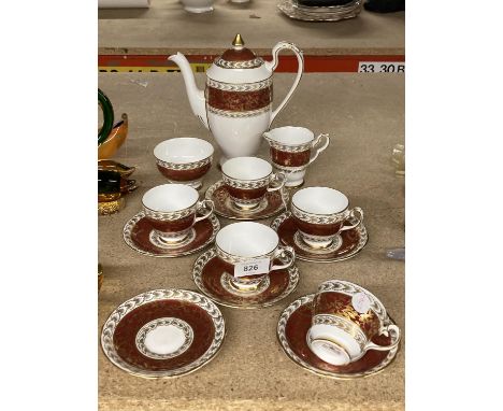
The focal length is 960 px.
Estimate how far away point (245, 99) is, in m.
1.340
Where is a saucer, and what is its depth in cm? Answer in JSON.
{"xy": [163, 334], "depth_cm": 108.0}
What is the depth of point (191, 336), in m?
1.074
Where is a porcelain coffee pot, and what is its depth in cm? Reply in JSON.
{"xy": [238, 96], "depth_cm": 133.6}
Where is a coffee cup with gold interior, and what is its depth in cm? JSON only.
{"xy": [174, 211], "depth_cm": 118.7}
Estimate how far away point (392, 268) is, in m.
1.177
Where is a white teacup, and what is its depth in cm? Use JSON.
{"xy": [250, 251], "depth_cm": 115.2}
